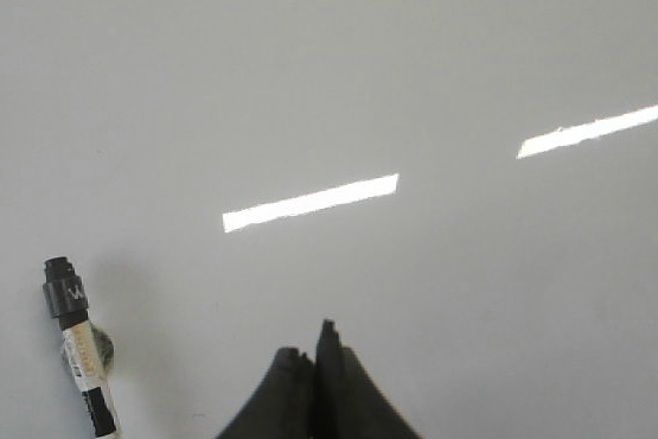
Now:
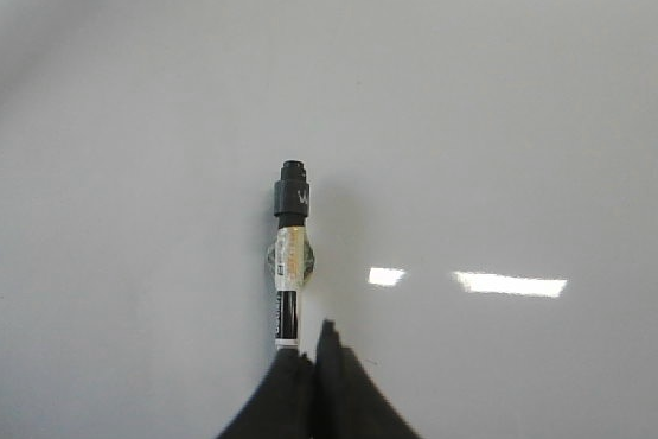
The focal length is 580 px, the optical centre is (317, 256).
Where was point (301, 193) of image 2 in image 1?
[73, 290]
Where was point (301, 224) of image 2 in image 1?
[84, 318]
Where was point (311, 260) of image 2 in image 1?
[108, 346]
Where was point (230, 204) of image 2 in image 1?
[3, 315]
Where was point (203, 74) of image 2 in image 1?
out of view
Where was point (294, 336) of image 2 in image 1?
[113, 430]
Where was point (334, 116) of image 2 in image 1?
[86, 193]
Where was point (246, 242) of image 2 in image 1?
[34, 348]
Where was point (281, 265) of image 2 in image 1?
[76, 366]
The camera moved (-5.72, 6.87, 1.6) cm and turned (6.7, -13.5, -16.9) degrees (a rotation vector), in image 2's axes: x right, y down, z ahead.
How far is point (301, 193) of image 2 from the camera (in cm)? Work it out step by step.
In image 1: (73, 290)
Lens distortion: small
Corrected for the turn = (73, 290) rotated by (-6.7, 13.5, 16.9) degrees = (210, 304)
Disparity in y = 304 - 193 = 111 px
Pixels from centre = 304 - 256 = 48 px
Depth = (focal length * move down - pixels from centre * move ahead) / disparity = (580 * 6.87 - 48 * 1.6) / 111 = (3984.6 - 76.8) / 111 = 3907.8 / 111 = 35.2 cm
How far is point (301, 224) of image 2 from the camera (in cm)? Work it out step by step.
In image 1: (84, 318)
Lens distortion: small
Corrected for the turn = (84, 318) rotated by (-6.7, 13.5, 16.9) degrees = (211, 333)
Disparity in y = 333 - 224 = 109 px
Pixels from centre = 333 - 256 = 77 px
Depth = (focal length * move down - pixels from centre * move ahead) / disparity = (580 * 6.87 - 77 * 1.6) / 109 = (3984.6 - 123.2) / 109 = 3861.4 / 109 = 35.4 cm
